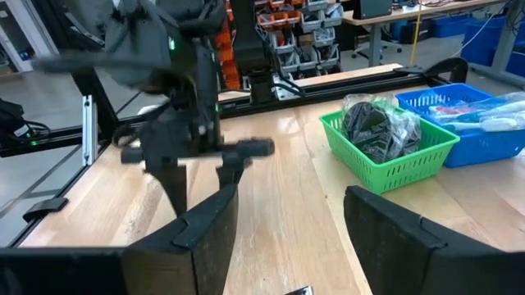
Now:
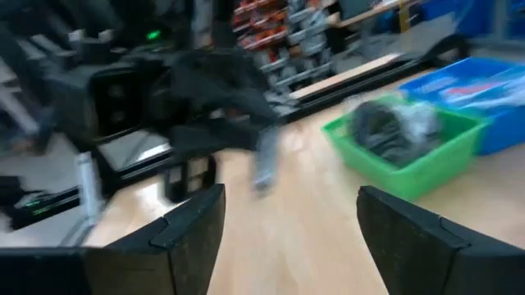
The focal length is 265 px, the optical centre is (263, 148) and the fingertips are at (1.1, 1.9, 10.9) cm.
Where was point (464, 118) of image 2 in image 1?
[442, 133]
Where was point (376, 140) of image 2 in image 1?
[365, 136]
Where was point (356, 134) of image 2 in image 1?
[348, 128]
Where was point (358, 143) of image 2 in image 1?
[348, 136]
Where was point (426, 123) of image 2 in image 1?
[411, 130]
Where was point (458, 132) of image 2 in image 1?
[433, 143]
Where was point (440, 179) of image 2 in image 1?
[410, 179]
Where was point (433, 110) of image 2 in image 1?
[419, 121]
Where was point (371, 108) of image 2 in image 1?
[366, 109]
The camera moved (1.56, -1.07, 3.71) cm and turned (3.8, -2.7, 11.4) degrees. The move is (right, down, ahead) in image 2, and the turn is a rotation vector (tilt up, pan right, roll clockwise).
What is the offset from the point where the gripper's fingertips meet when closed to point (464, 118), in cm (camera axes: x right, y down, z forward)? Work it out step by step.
Match in image 1: (442, 133)
Lens distortion: small
With the camera's turn undone = (442, 133) rotated by (-3.8, 2.7, -11.4) degrees = (455, 113)
Disparity in x = 455 - 464 = -9 px, too small to triangulate
Depth ≈ 27.5 cm
Right of the camera ≈ 21.1 cm
Down from the camera ≈ -3.2 cm
Offset = (right, down, depth) - fingertips = (21.1, -3.2, 27.5) - (1.1, 1.9, 10.9) = (20.0, -5.1, 16.6) cm
Is that point where the fingertips would close? no
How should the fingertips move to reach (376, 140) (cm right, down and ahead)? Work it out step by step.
Match in image 1: (365, 136)
Lens distortion: small
With the camera's turn undone = (365, 136) rotated by (-3.8, 2.7, -11.4) degrees = (376, 132)
Disparity in y = 132 - 140 = -8 px, too small to triangulate
Depth ≈ 29.4 cm
Right of the camera = (x - centre x) * depth / focal length = (376 - 263) * 29.4 / 265 = 12.5 cm
Down from the camera = (y - centre y) * depth / focal length = (140 - 148) * 29.4 / 265 = -0.9 cm
Offset = (right, down, depth) - fingertips = (12.5, -0.9, 29.4) - (1.1, 1.9, 10.9) = (11.4, -2.8, 18.5) cm
Is that point where the fingertips would close? no
